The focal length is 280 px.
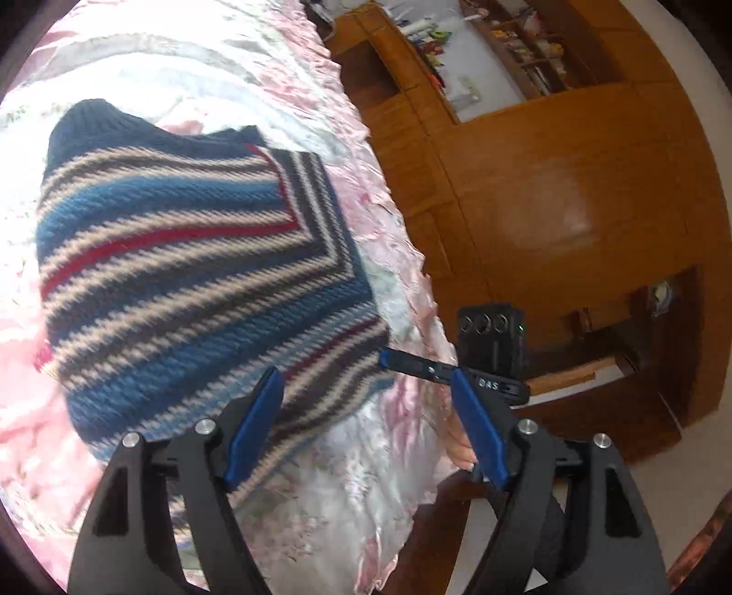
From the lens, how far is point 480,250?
1328 mm

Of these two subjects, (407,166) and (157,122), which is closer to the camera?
(157,122)

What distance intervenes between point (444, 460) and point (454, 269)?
1120mm

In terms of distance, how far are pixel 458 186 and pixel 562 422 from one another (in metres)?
1.882

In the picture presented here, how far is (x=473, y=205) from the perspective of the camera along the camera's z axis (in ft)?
4.192

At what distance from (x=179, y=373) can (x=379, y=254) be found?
13.71 inches

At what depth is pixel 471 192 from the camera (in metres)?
1.261

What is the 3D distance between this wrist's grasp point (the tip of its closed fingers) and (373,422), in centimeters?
19.1

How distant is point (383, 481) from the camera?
0.912 ft

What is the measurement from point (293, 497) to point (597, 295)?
1.596m

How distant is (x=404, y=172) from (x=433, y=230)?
13.85 inches

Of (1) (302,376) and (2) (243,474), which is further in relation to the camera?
(1) (302,376)

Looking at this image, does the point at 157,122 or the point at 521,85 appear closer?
the point at 157,122

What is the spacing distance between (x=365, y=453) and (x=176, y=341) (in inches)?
8.74

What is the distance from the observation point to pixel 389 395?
12.92 inches

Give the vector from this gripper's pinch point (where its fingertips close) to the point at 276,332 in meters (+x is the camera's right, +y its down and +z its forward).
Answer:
(-0.066, -0.012, 0.063)

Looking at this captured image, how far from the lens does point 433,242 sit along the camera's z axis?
4.641 feet

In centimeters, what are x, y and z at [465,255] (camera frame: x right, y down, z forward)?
(49.9, -23.7, 136.7)

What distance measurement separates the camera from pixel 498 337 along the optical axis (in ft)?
0.908

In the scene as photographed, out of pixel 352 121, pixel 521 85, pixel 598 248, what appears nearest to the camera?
pixel 352 121

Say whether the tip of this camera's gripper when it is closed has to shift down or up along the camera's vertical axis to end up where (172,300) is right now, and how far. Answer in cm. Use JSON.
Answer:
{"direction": "up", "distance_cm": 3.5}

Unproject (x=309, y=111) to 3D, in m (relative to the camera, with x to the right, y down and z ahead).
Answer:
(-0.091, -0.299, 0.364)

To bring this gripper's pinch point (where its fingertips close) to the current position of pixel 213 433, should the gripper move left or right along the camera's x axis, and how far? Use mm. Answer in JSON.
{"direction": "left", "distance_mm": 46}

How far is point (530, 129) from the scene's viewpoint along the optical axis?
1038 mm

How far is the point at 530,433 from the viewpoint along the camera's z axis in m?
0.070

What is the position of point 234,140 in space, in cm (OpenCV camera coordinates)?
(-12.2, -14.7, 20.5)

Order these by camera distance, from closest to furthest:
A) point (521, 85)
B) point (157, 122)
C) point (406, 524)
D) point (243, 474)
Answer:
point (243, 474) → point (157, 122) → point (406, 524) → point (521, 85)
